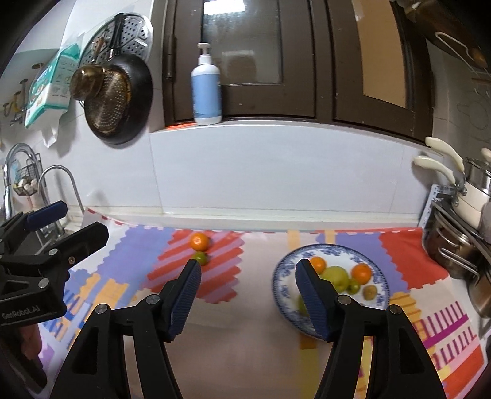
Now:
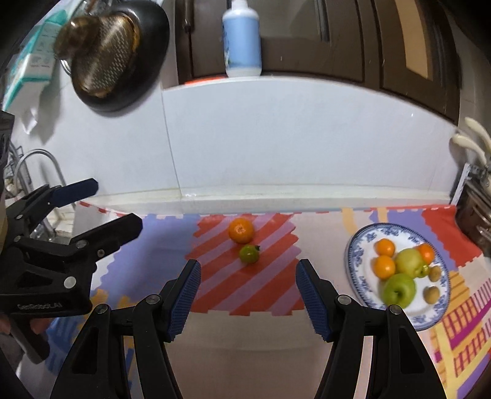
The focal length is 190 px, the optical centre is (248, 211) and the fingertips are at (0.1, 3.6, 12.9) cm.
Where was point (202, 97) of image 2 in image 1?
[176, 140]
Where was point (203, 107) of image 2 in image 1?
[178, 147]
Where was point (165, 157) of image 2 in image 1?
[151, 182]
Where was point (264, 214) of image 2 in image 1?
[221, 231]
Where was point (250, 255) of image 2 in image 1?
[200, 259]
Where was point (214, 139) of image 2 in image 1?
[186, 171]
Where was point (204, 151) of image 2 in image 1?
[178, 180]
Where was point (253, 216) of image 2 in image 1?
[213, 232]
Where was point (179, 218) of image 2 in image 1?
[160, 230]
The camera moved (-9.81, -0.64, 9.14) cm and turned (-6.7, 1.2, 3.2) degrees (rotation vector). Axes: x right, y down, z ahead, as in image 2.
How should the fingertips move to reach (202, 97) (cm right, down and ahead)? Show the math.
Match in image 1: (176, 140)
Lens distortion: too large to triangulate
Estimated depth ≈ 24.7 cm
Right of the camera ≈ -7.1 cm
Down from the camera ≈ -17.5 cm
From the fingertips = (right, down, depth) - fingertips = (-7.1, -17.5, 24.7) - (0.1, 3.6, 12.9) = (-7.2, -21.1, 11.8) cm
Between the fingers? no
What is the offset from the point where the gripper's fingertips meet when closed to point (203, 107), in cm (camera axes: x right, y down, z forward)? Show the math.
Match in image 1: (178, 147)
Lens distortion: too large to triangulate
Estimated depth ≈ 25.7 cm
Right of the camera ≈ -6.9 cm
Down from the camera ≈ -16.2 cm
From the fingertips = (right, down, depth) - fingertips = (-6.9, -16.2, 25.7) - (0.1, 3.6, 12.9) = (-7.0, -19.8, 12.8) cm
Between the fingers? no
